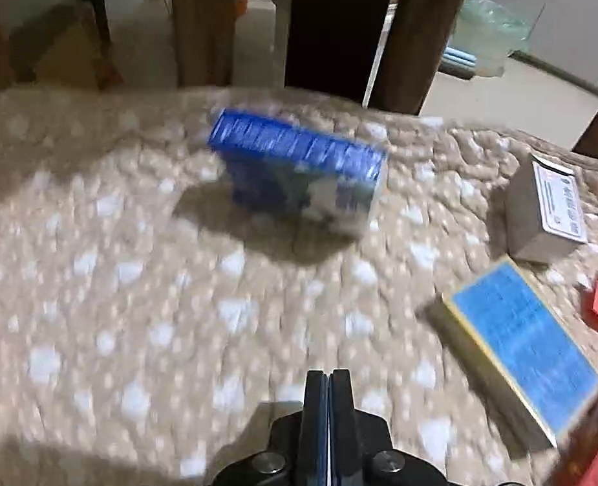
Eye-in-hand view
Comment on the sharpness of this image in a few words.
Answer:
Somewhat blurry, with visible motion blur.
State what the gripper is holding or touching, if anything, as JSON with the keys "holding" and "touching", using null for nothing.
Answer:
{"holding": null, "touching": null}
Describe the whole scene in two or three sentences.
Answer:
Several small boxes rest on a beige, textured surface with white patches, including a dark blue one, a light blue one with yellowish edges and a whitish one with a label. A black two-fingered gripper reaches in from the bottom, and part of something red shows at the right edge. Dark brown wooden posts and a pale floor are visible in the background.
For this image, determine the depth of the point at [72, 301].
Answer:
16.2 centimetres
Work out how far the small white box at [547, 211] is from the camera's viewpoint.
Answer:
17.7 centimetres
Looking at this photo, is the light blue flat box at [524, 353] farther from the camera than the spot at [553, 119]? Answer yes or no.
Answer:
no
